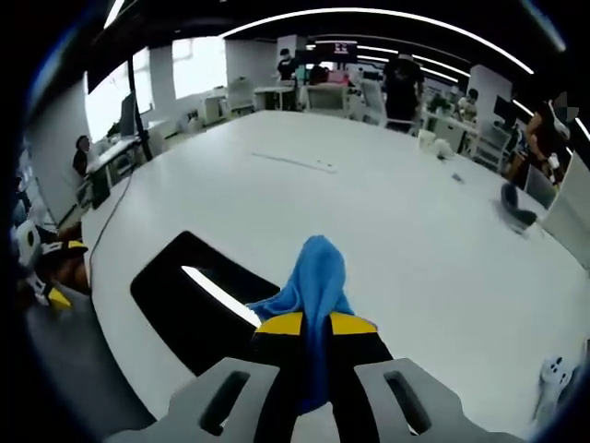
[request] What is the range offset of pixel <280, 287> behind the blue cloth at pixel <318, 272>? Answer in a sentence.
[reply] The depth of pixel <280, 287> exceeds that of the blue cloth at pixel <318, 272> by 4.5 inches.
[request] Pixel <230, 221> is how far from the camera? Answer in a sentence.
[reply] From the look of it, pixel <230, 221> is 12.5 inches from the camera.
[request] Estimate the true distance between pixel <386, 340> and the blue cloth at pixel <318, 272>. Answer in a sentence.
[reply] A straight line from pixel <386, 340> to the blue cloth at pixel <318, 272> would be 5.7 inches long.
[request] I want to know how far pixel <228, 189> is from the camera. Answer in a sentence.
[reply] The z-distance from the camera to pixel <228, 189> is 15.4 inches.
